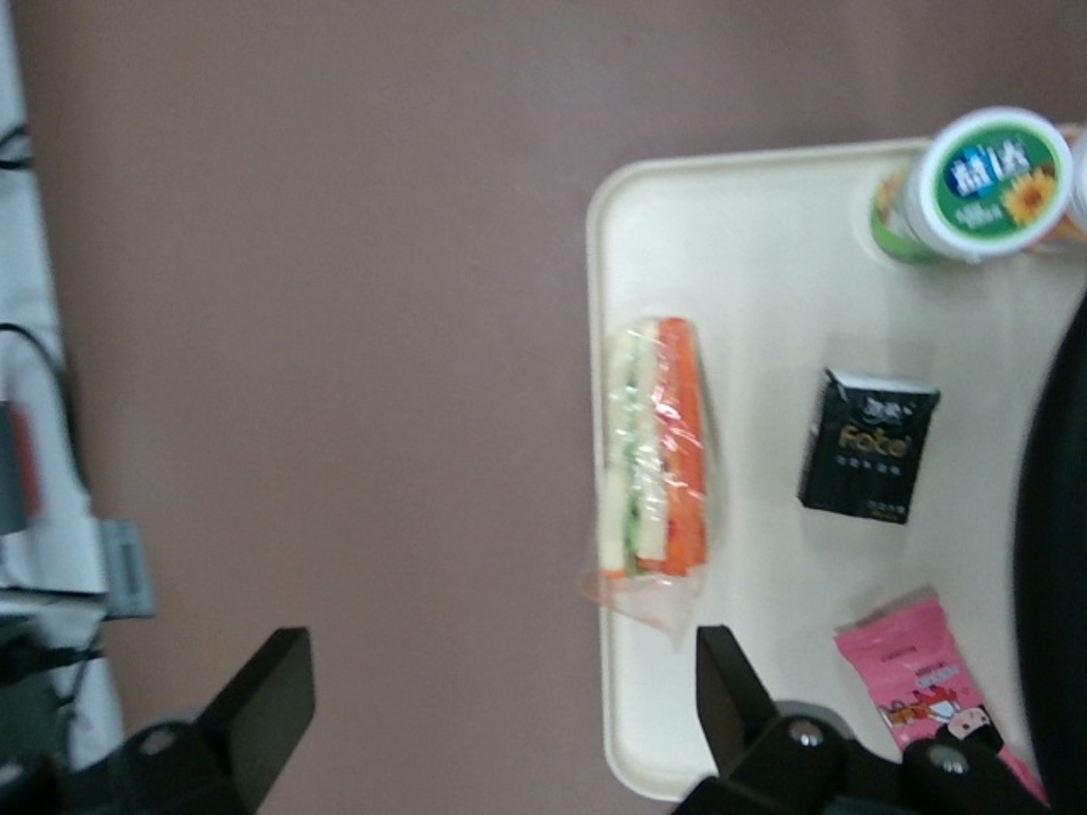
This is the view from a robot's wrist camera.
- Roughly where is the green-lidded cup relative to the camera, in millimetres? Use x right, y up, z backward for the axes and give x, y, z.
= 165, 89, -254
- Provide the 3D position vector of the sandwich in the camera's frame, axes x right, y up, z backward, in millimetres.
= 58, -28, -366
